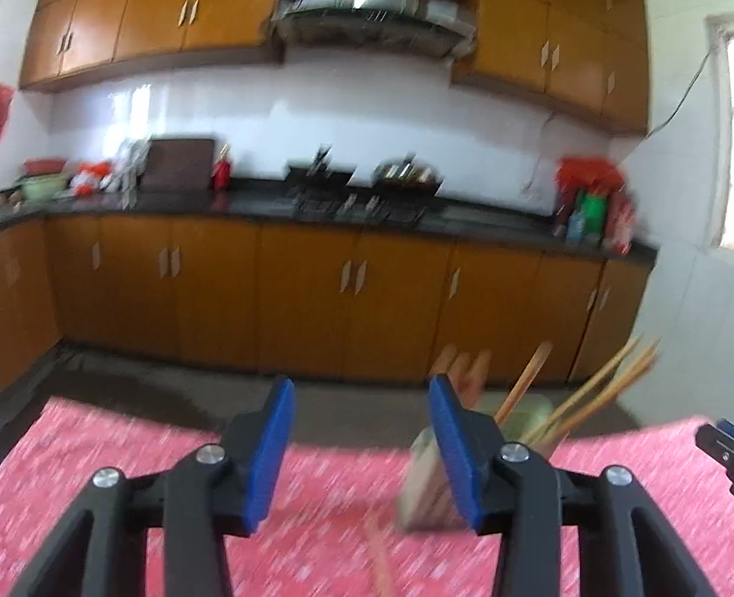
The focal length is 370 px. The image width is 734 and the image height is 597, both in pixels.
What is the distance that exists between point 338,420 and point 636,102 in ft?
7.458

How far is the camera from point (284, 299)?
146.9 centimetres

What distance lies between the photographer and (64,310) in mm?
1413

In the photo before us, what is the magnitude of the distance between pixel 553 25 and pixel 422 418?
2014 millimetres

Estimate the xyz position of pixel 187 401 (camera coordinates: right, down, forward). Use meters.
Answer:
(-0.769, 0.444, 1.390)

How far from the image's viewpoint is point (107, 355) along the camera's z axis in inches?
61.45

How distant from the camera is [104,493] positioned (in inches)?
2.38

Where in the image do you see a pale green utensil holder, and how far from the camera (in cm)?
(422, 482), 29.3 cm

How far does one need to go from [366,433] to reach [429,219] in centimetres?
94.4

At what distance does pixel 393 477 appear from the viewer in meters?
0.416

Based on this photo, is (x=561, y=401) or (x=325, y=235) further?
(x=561, y=401)

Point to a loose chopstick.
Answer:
[386, 592]

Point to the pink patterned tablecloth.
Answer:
(38, 486)

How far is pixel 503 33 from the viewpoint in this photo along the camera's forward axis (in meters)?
1.286

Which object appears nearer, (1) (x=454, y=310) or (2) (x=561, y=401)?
(1) (x=454, y=310)

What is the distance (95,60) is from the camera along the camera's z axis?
116.1cm

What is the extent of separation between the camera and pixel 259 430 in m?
0.093

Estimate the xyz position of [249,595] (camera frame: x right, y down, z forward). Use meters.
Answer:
(-0.105, 0.271, 0.238)

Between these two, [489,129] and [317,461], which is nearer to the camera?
[317,461]

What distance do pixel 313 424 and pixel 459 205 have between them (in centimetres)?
137.9
